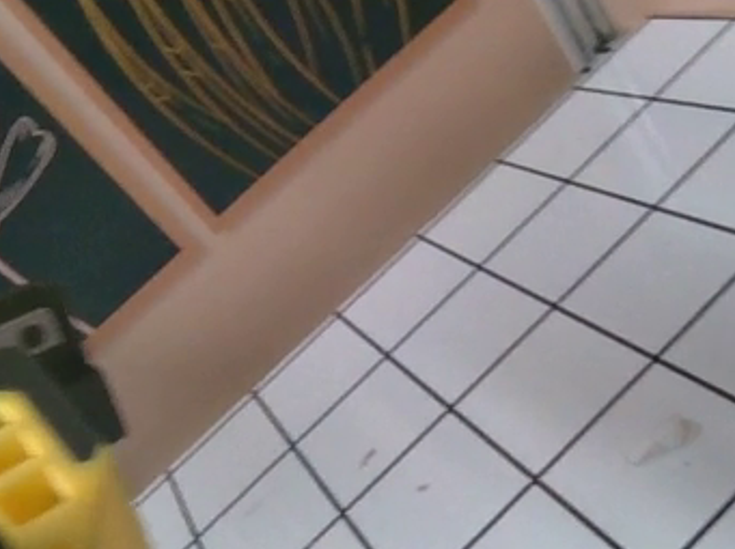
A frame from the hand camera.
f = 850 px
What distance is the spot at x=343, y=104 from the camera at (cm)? The depth is 79.1 cm.
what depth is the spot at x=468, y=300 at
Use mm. The camera is 650 mm from the spot at x=468, y=300.
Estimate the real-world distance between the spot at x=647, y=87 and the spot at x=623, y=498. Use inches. 15.7 in or so.
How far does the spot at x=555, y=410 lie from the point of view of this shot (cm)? Looks like 51.6 cm.
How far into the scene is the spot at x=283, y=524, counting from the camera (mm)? Its depth is about 588 mm.
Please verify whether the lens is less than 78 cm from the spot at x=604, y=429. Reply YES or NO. YES
